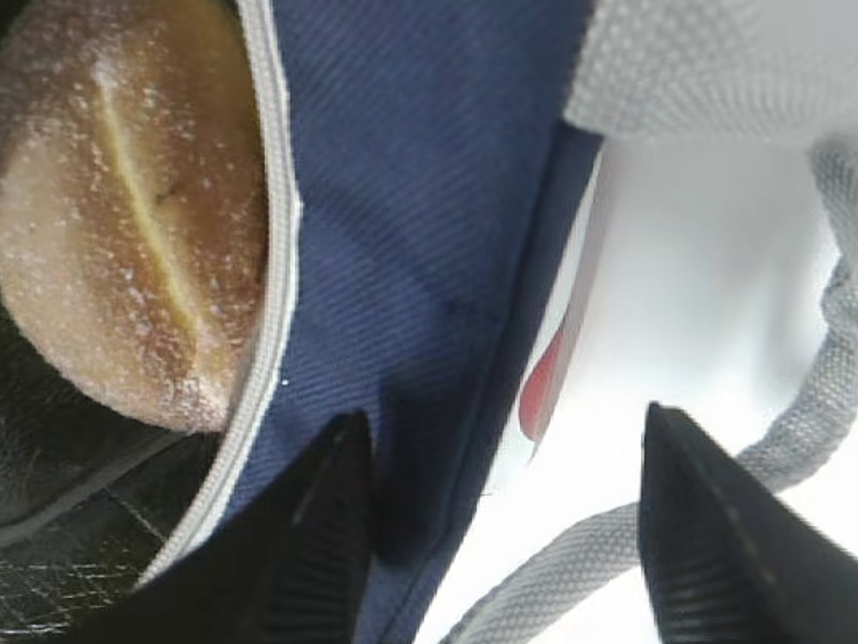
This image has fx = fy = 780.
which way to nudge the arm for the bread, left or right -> left
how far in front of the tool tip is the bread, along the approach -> 5.1 cm
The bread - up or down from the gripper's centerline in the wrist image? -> up
